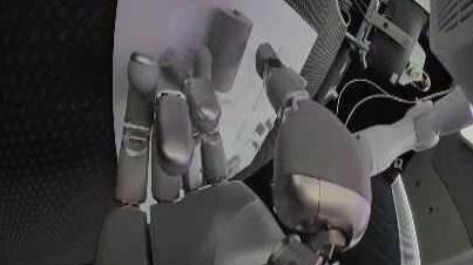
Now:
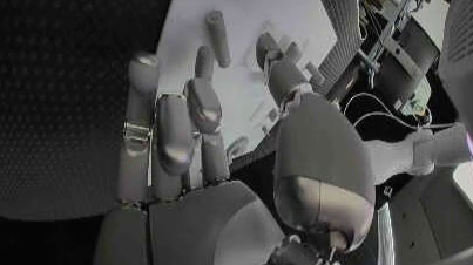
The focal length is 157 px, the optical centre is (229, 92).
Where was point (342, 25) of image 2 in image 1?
[320, 18]
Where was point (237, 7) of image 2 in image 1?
[187, 46]
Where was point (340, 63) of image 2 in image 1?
[327, 56]
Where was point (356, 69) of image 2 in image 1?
[347, 53]
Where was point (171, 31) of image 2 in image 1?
[123, 91]
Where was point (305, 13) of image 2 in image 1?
[272, 23]
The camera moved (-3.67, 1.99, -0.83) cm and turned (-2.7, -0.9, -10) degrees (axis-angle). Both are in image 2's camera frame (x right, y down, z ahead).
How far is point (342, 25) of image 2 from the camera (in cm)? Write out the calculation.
In image 1: (320, 18)
Lens distortion: too large to triangulate
Depth by eye ≈ 31.1 cm
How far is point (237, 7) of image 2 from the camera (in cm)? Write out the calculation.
In image 1: (187, 46)
Lens distortion: too large to triangulate
Depth by eye ≈ 14.2 cm
